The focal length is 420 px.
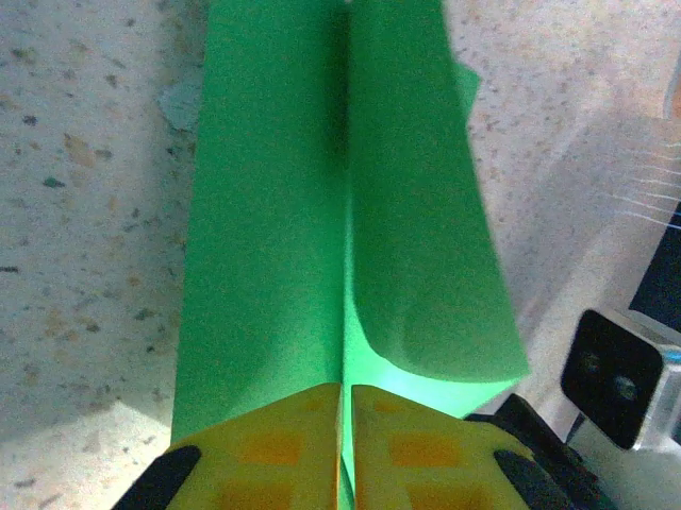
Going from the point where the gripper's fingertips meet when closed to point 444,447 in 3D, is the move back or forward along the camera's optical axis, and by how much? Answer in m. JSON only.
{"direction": "back", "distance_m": 0.026}

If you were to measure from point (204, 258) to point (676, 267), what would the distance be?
69.8cm

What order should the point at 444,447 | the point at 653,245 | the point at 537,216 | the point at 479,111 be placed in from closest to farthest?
the point at 444,447, the point at 479,111, the point at 537,216, the point at 653,245

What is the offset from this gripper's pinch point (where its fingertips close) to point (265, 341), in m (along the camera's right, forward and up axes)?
(-0.019, 0.007, 0.013)

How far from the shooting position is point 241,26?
7.4cm

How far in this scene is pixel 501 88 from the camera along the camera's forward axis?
0.468 feet

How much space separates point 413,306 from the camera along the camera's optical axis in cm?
9.1

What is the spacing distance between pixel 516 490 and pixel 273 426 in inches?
1.53

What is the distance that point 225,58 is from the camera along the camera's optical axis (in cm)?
7.5

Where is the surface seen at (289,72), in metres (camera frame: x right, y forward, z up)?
(-0.010, 0.083, 0.037)

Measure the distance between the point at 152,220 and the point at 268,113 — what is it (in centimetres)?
3.1

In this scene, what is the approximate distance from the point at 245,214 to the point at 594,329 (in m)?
0.148

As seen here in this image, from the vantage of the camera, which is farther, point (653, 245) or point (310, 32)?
point (653, 245)

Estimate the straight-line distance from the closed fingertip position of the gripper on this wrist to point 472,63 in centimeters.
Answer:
10.6

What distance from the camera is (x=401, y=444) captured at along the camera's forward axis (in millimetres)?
68

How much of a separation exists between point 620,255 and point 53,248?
0.453 metres

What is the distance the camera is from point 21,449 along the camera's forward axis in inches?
2.96

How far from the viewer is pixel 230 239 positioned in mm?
87

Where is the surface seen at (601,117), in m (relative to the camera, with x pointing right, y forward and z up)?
(0.141, 0.221, 0.074)

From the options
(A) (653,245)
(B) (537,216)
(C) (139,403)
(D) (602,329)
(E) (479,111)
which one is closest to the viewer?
(C) (139,403)

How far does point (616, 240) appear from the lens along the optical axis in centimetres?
35.8

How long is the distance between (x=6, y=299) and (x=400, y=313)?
0.071 meters

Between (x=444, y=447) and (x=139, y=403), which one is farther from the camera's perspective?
(x=139, y=403)

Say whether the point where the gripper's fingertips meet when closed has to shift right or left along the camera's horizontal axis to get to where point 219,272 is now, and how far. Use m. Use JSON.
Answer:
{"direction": "left", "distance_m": 0.027}

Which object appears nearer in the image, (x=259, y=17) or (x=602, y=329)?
(x=259, y=17)

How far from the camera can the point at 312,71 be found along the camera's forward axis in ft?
0.283

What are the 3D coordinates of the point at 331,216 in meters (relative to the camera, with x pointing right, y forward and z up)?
(-0.002, 0.100, 0.009)
